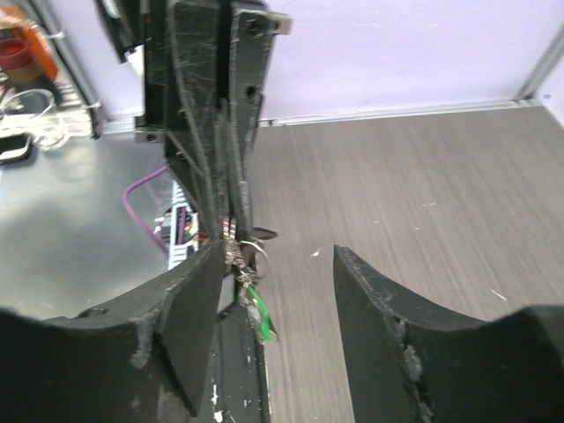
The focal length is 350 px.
### between the point at (122, 39) and the point at (165, 291) which is further from camera
The point at (122, 39)

### how much further is the point at (34, 212) than the point at (202, 118) from the cam
I need it in centimetres.
Approx. 44.0 cm

### Give me the range from the camera to the point at (265, 351). I need it in centimetres.
Approx. 48.4 cm

### What's nearer the camera in this picture, the point at (338, 36) or the point at (322, 327)?
The point at (322, 327)

### How far off is the point at (122, 39) from the point at (202, 118)? I need it in centimetres.
Approx. 40.6 cm

